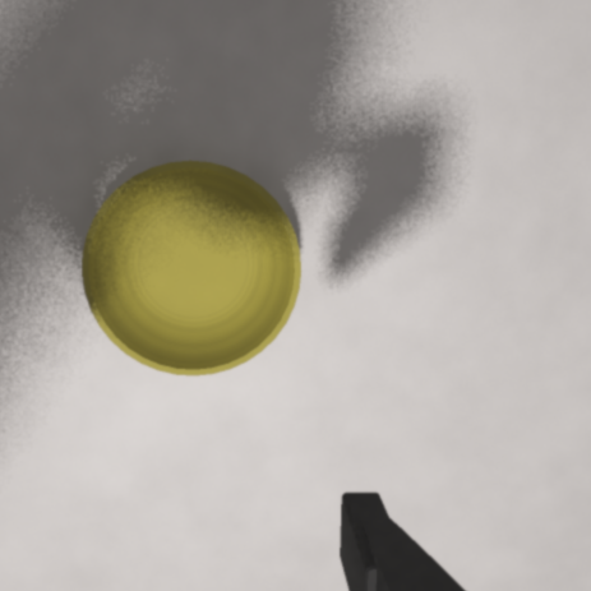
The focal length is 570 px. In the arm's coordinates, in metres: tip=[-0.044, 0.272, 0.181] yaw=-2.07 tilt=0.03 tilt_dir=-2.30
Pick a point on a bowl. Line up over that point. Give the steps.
Bowl: pixel (192, 268)
Where the gripper would land: (188, 362)
Gap right in the picture ≈ 0.002 m
Gap up in the picture ≈ 0.047 m
Picture right, in the arm's axes = (cos(yaw), sin(yaw)) = (cos(-2.07), sin(-2.07)) = (-0.479, -0.878)
Picture up, in the arm's axes = (-sin(yaw), cos(yaw)) = (0.878, -0.479)
Move = gap right × picture right + gap up × picture up = 0.002 × (-0.479, -0.878) + 0.047 × (0.878, -0.479) = (0.040, -0.024) m
Target = tip + move = (-0.044, 0.272) + (0.040, -0.024) = (-0.004, 0.248) m
Length of the move = √(0.040² + (-0.024)²) = 0.047 m
Lined up before the move (within 0.02 m)? 0.047 ≥ 0.02, so no
